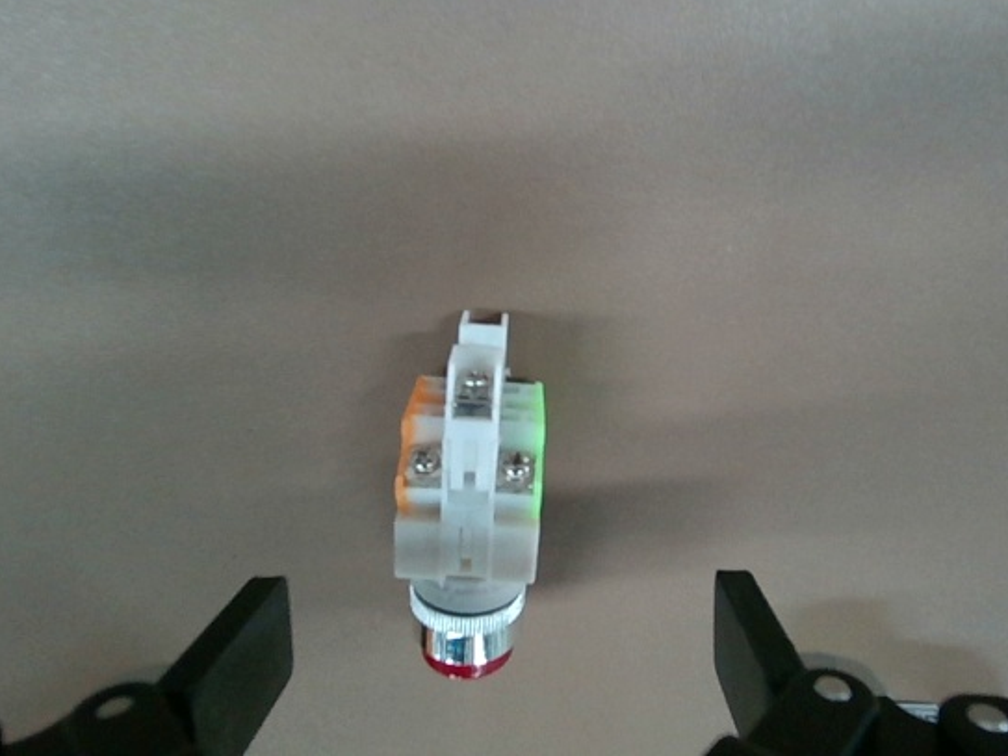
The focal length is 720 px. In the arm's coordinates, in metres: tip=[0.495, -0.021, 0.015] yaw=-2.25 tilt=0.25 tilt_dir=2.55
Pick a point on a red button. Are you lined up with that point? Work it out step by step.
Red button: pixel (468, 496)
Going straight down, the gripper lands at: (506, 590)
Gap right in the picture ≈ -0.007 m
Gap up in the picture ≈ 0.031 m
Picture right, in the arm's axes = (cos(yaw), sin(yaw)) = (cos(-2.25), sin(-2.25)) = (-0.628, -0.778)
Picture up, in the arm's axes = (-sin(yaw), cos(yaw)) = (0.778, -0.628)
Move = gap right × picture right + gap up × picture up = -0.007 × (-0.628, -0.778) + 0.031 × (0.778, -0.628) = (0.029, -0.014) m
Target = tip + move = (0.495, -0.021) + (0.029, -0.014) = (0.524, -0.035) m
Distance to move = √(0.029² + (-0.014)²) = 0.032 m
Lined up (within 0.02 m)? 0.032 ≥ 0.02, so no
